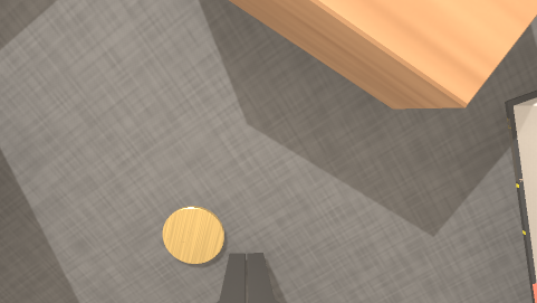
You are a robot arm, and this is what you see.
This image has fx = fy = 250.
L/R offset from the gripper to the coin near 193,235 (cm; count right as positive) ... -1.9
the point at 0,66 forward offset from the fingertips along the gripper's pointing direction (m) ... 0.018
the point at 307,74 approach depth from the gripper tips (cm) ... 1.4
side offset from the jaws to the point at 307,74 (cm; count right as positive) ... +2.0
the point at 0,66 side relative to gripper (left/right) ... left
